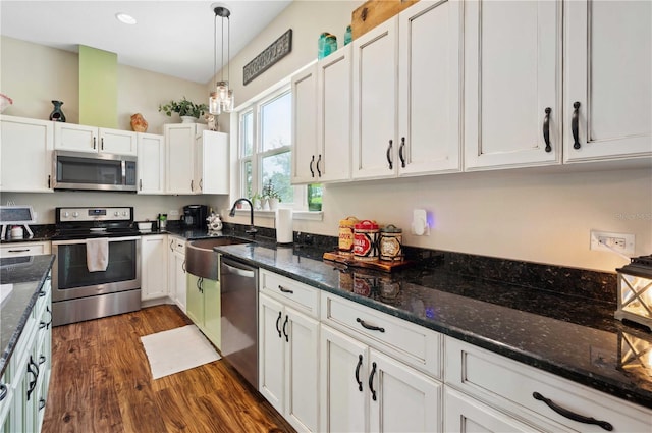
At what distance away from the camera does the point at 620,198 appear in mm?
1078

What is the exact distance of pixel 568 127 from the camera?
95 cm

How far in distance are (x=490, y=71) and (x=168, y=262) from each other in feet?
12.4

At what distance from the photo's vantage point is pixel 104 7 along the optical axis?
2.79m

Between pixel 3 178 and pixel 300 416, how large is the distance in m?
3.65

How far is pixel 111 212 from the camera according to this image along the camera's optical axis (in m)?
3.76

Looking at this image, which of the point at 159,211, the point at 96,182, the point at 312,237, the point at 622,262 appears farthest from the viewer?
the point at 159,211

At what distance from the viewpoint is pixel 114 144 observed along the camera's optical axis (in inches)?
140

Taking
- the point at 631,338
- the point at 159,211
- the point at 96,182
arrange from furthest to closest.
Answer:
the point at 159,211, the point at 96,182, the point at 631,338

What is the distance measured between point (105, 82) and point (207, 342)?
3.25 m

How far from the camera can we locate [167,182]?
3.94m

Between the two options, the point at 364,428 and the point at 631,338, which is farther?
the point at 364,428

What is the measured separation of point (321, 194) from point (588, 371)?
2.03m

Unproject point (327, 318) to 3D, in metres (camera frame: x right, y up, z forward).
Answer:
(0.01, -0.46, 1.37)

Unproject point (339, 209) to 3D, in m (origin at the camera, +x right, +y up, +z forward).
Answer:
(0.10, 0.05, 2.28)

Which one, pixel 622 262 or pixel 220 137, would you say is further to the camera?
pixel 220 137

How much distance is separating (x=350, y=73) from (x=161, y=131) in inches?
138

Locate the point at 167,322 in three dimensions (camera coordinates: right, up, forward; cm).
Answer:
(-168, -112, 325)

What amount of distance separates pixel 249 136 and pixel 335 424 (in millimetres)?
3206

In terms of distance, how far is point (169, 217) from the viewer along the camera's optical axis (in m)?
4.28

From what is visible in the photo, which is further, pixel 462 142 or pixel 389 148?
pixel 389 148

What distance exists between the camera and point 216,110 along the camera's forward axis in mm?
2395

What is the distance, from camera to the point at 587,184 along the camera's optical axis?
1152 mm
